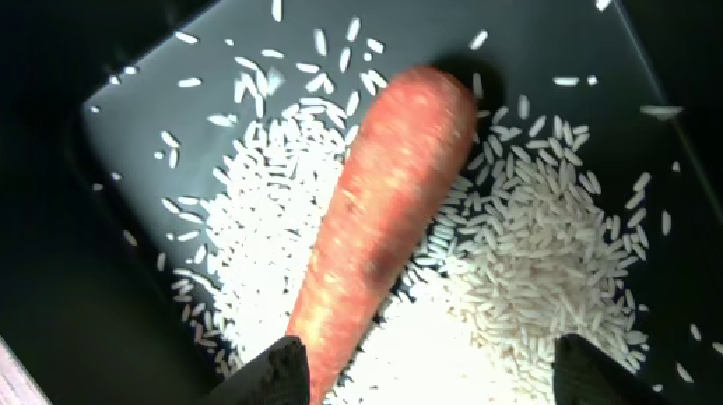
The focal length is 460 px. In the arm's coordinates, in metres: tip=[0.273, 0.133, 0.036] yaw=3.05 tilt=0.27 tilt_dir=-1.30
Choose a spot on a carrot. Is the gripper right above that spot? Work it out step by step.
Carrot: at (411, 147)
Spot straight below the gripper: (436, 280)
Offset right in the picture ≈ -0.004 m
Offset up in the picture ≈ 0.043 m
Picture right, in the arm's axes = (cos(yaw), sin(yaw)) = (cos(3.05), sin(3.05)) = (-0.996, 0.091)
Picture up, in the arm's axes = (-sin(yaw), cos(yaw)) = (-0.091, -0.996)
Move = offset right · picture right + offset up · picture up = -0.004 · (-0.996, 0.091) + 0.043 · (-0.091, -0.996) = (0.000, -0.043) m
New position = tip + move = (0.273, 0.133) + (0.000, -0.043) = (0.273, 0.090) m
Distance to move = √(0.000² + (-0.043)²) = 0.043 m
Lined up (within 0.02 m)? 0.043 ≥ 0.02, so no
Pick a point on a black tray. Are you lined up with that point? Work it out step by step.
Black tray: at (88, 4)
Spot straight below the gripper: (436, 280)
Offset right in the picture ≈ -0.087 m
Offset up in the picture ≈ 0.077 m
Picture right, in the arm's axes = (cos(yaw), sin(yaw)) = (cos(3.05), sin(3.05)) = (-0.996, 0.091)
Picture up, in the arm's axes = (-sin(yaw), cos(yaw)) = (-0.091, -0.996)
Move = offset right · picture right + offset up · picture up = -0.087 · (-0.996, 0.091) + 0.077 · (-0.091, -0.996) = (0.080, -0.085) m
New position = tip + move = (0.273, 0.133) + (0.080, -0.085) = (0.353, 0.048) m
Distance to move = √(0.080² + (-0.085)²) = 0.117 m
Lined up (within 0.02 m)? 0.117 ≥ 0.02, so no
